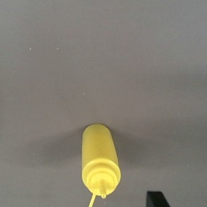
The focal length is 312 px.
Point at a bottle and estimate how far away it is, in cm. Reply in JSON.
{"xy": [99, 161], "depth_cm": 38.3}
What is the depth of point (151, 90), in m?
0.50
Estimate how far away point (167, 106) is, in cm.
50.1
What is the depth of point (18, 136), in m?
0.52
